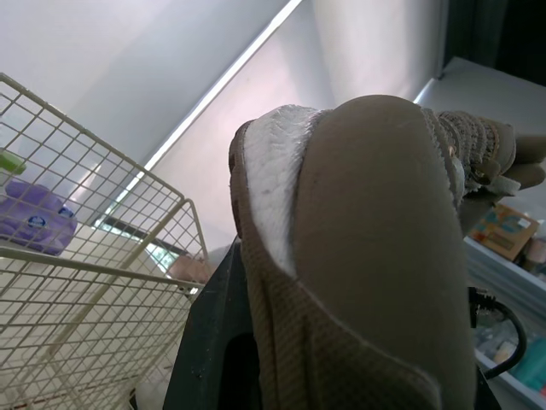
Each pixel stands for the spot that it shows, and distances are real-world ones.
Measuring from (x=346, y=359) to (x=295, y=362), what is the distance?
0.034ft

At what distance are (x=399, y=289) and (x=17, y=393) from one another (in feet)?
1.189

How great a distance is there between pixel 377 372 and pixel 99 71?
3.146ft

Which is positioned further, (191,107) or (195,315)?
(191,107)

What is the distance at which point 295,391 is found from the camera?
0.065m

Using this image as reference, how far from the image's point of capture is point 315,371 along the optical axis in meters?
0.063

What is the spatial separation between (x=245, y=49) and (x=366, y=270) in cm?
118.0

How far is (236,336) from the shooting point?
7.1 centimetres

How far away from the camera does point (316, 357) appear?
2.46 inches

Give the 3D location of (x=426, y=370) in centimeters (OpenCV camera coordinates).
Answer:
(2.6, 2.9, 5.8)

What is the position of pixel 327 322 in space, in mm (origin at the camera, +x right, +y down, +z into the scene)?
(10, 22, 62)

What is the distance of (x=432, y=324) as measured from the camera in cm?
6.1

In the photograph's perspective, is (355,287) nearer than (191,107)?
Yes

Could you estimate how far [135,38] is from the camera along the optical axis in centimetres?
84.1

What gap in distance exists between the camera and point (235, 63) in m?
1.109

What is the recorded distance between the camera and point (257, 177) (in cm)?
7.0

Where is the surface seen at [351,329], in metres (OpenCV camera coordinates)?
(0.014, 0.023, 0.061)

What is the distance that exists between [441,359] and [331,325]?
0.066 ft

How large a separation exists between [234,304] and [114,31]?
0.930 m

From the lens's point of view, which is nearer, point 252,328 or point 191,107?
point 252,328

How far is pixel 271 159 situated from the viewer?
0.073 m
